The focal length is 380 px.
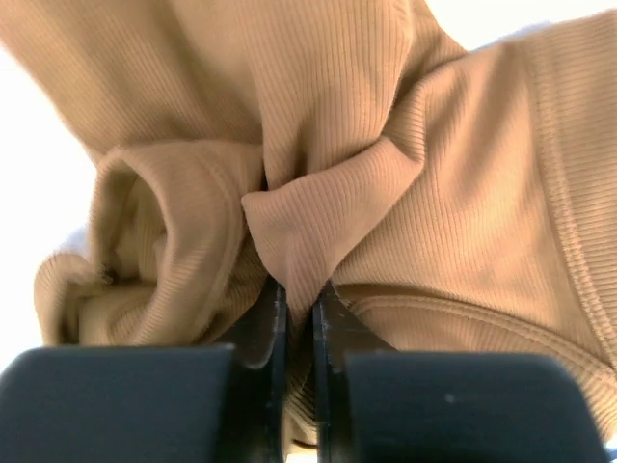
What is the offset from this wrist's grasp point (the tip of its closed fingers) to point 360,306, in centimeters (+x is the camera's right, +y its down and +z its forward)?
(2.0, 0.6, -1.3)

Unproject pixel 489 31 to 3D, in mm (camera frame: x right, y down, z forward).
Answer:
(61, -70, 127)

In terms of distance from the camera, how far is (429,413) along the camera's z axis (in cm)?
3.3

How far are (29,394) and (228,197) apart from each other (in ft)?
0.309

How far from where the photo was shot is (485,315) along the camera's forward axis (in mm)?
138

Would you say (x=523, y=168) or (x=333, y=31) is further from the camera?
(x=523, y=168)

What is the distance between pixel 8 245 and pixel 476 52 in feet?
0.612

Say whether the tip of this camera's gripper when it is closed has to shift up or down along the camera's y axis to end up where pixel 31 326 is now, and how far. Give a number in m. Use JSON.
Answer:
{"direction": "down", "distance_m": 0.020}

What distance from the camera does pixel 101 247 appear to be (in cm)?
13.5

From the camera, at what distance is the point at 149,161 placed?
11.5 centimetres

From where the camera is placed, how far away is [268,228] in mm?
113

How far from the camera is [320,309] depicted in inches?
4.17

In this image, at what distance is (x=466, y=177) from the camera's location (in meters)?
0.129

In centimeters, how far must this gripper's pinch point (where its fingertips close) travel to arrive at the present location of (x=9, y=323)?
12.6

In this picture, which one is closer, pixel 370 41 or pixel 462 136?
pixel 370 41

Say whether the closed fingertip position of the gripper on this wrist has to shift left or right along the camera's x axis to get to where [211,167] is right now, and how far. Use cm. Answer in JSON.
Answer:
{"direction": "left", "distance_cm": 3.0}

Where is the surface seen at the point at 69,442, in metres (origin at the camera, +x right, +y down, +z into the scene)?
(-0.019, 0.016, 0.029)

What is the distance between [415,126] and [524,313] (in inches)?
3.17

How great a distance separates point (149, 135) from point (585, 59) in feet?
0.485

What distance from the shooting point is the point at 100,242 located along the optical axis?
13.4 cm

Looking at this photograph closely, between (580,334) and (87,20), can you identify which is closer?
(87,20)

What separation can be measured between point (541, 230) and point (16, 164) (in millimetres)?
190

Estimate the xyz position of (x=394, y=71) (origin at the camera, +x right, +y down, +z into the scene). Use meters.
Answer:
(0.025, -0.048, 0.109)

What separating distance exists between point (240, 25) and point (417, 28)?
0.057 metres

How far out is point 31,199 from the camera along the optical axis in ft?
0.450
